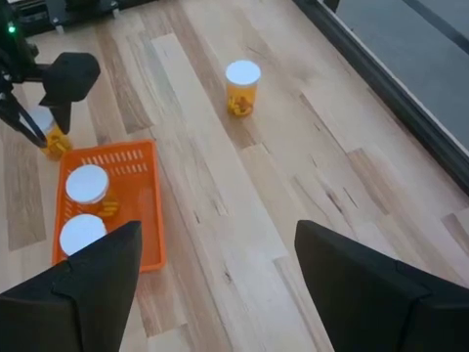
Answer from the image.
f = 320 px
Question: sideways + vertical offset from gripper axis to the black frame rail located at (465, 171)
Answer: right by 12.4 inches; down by 2.7 inches

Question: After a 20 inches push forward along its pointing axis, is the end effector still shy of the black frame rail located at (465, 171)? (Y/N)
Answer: N

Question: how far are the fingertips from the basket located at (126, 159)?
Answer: 11.7 inches

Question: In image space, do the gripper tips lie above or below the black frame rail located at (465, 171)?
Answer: below

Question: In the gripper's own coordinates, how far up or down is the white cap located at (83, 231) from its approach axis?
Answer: down by 4.1 inches

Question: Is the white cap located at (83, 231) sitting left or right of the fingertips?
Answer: left

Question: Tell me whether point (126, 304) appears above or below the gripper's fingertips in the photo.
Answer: below

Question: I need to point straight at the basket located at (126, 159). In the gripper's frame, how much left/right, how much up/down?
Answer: left by 3.5 inches; down by 2.4 inches

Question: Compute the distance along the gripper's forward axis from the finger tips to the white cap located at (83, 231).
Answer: 7.0 inches

